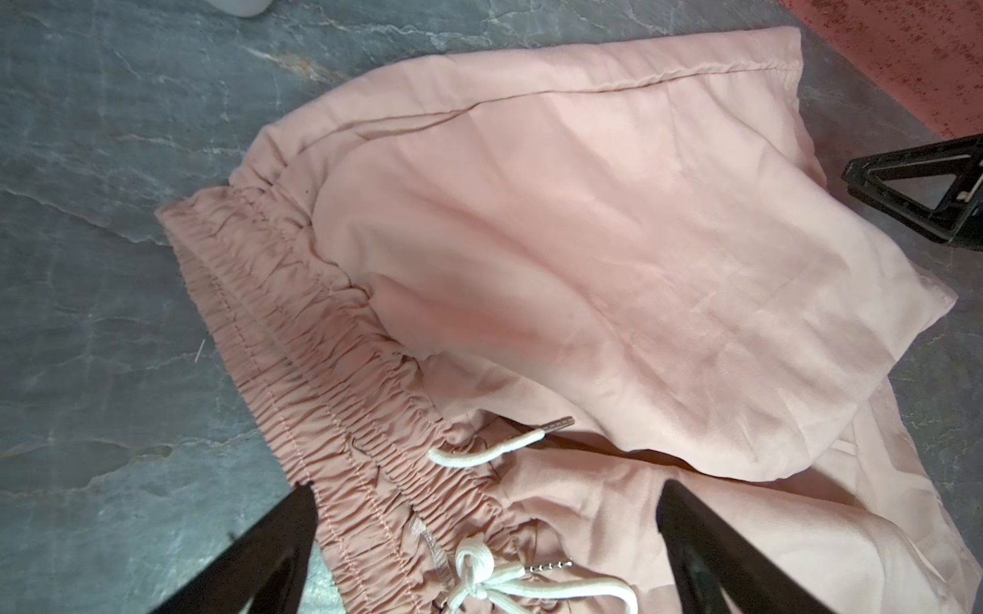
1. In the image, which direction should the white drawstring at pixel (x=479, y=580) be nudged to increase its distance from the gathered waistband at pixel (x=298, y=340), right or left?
right
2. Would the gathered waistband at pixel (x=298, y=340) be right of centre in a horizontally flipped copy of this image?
yes
